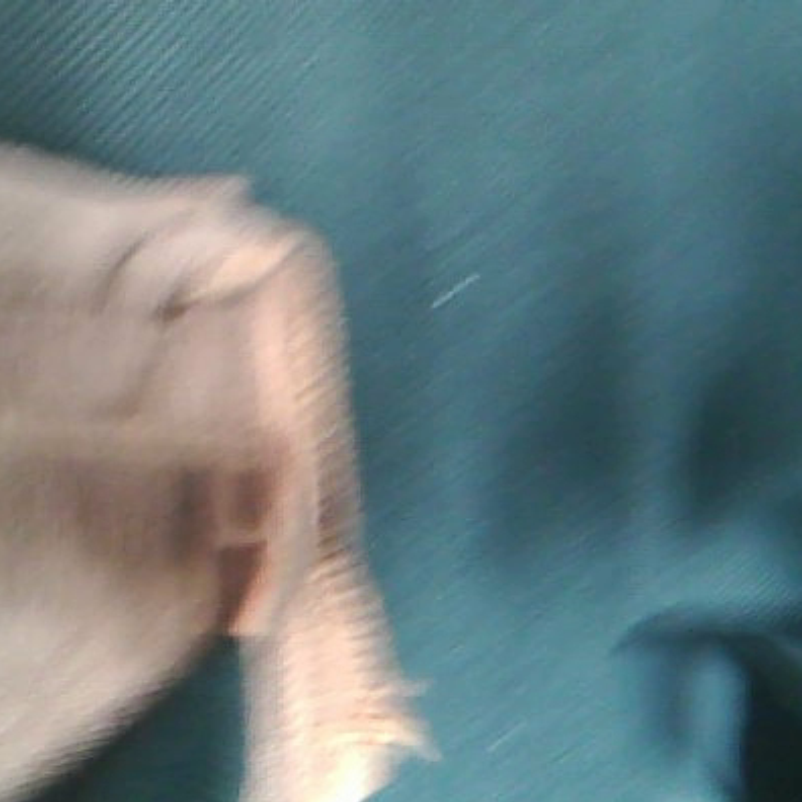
In the left-right direction, the towel seen at (31, 529) is displaced from the claw by 7.4 centimetres to the left.
The forward distance from the fingertips along the tool axis to the towel seen at (31, 529) is 4.7 centimetres.
